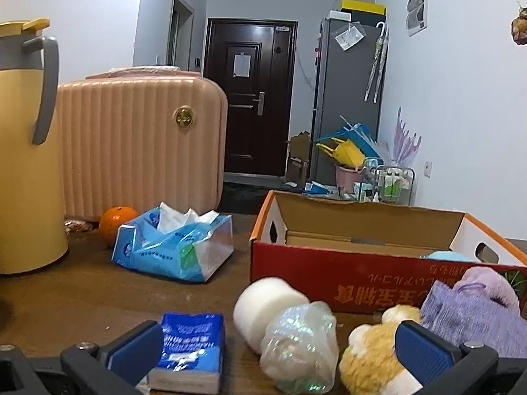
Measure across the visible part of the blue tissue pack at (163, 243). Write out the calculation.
Real size ≈ 14.9 cm
Edges: (116, 238), (232, 251)
Size in the image = √((232 - 116)² + (251 - 238)²) = 117 px
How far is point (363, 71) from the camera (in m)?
2.80
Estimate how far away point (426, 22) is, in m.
1.82
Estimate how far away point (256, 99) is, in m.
4.51
